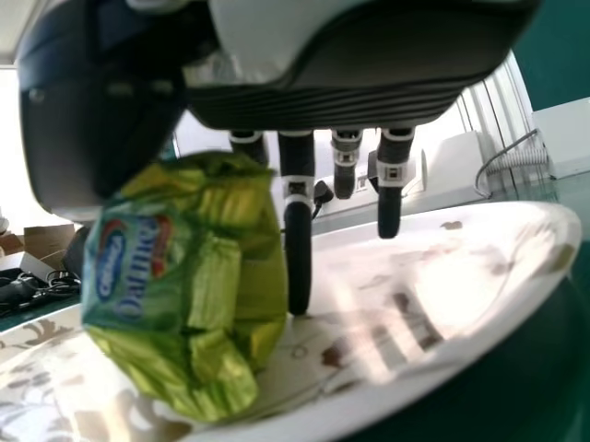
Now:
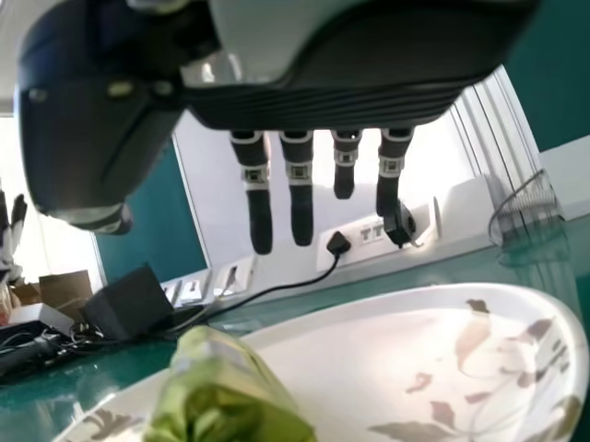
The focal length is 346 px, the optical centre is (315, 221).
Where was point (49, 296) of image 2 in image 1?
[33, 247]
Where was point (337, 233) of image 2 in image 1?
[320, 182]
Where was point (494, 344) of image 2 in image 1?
[466, 249]
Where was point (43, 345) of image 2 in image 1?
[18, 287]
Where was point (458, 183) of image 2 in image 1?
[448, 137]
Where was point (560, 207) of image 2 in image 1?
[551, 166]
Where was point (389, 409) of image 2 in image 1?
[335, 302]
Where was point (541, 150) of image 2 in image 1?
[535, 110]
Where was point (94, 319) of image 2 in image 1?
[73, 267]
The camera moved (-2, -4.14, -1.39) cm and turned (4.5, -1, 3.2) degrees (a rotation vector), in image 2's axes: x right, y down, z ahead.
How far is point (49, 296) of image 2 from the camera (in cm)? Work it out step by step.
In image 1: (33, 247)
Lens distortion: too large to triangulate
Depth ≈ 93.5 cm
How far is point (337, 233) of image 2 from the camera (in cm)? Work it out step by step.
In image 1: (320, 182)
Lens distortion: small
With the camera's turn undone = (320, 182) rotated by (-4.5, 1, -3.2) degrees = (325, 209)
Parallax in y = 209 - 233 = -24 px
Pixels from centre = 209 - 221 = -12 px
Depth = (focal length · move down - pixels from centre · move ahead) / parallax = (346 · (-4.14) - (-12) · (-1.39)) / (-24) = (-1432.44 - 16.68) / (-24) = -1449.12 / (-24) = 60.4 cm
